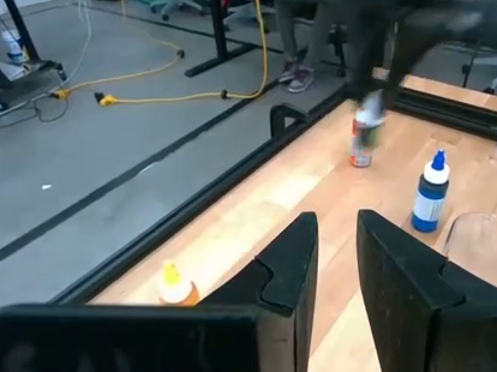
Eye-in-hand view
1. To pick up the blue bottle at pixel (435, 179), how wide is it across?
Options: 60 millimetres | 35 millimetres
35 millimetres
